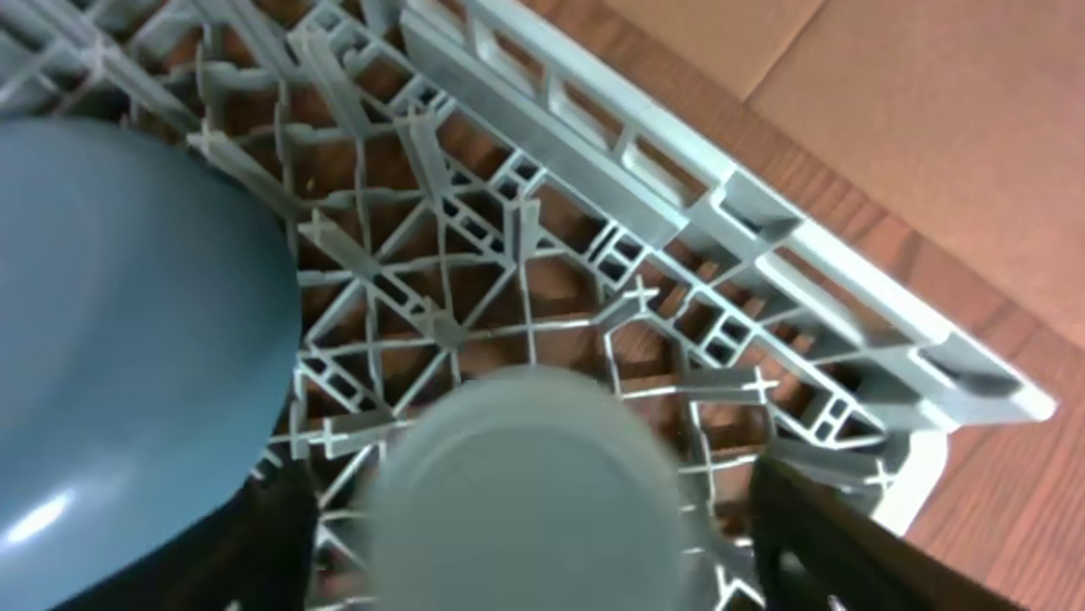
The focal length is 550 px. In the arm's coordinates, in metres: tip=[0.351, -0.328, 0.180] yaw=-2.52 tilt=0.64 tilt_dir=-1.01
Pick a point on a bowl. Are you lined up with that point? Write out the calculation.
Bowl: pixel (121, 325)
Where the gripper would land if lowered vertically: (522, 450)
Offset right in the image ≈ -0.123 m
Offset up in the image ≈ 0.041 m
Image right, in the arm's axes = (cos(yaw), sin(yaw)) = (cos(-2.52), sin(-2.52)) = (-0.813, -0.582)
Image up, in the arm's axes = (-sin(yaw), cos(yaw)) = (0.582, -0.813)
Move = offset right × image right + offset up × image up = -0.123 × (-0.813, -0.582) + 0.041 × (0.582, -0.813) = (0.124, 0.038) m
New position = tip + move = (0.351, -0.328) + (0.124, 0.038) = (0.475, -0.290) m
Length of the move = √(0.124² + 0.038²) = 0.130 m
Lined up (within 0.02 m)? 0.130 ≥ 0.02, so no
